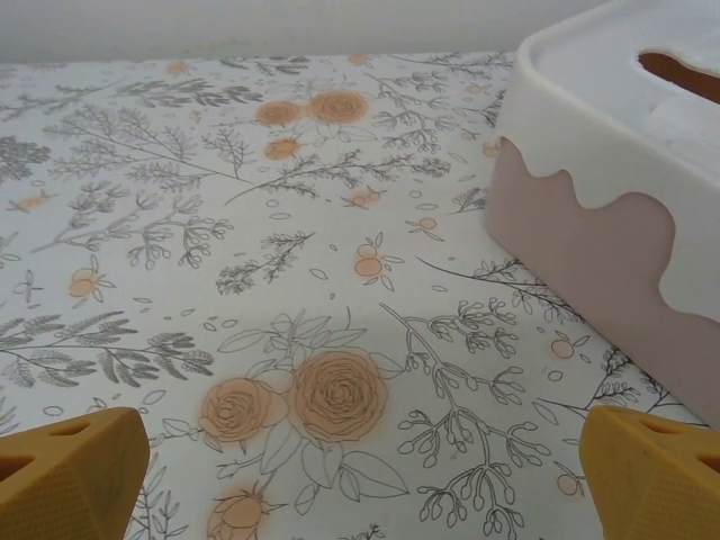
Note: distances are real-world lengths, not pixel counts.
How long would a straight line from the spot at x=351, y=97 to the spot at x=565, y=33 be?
~0.161 m
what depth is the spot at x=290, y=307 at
~0.203 m
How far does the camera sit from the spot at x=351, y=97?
~0.307 m
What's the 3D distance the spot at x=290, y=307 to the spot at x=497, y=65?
~0.251 m
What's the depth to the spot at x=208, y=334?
~0.196 m
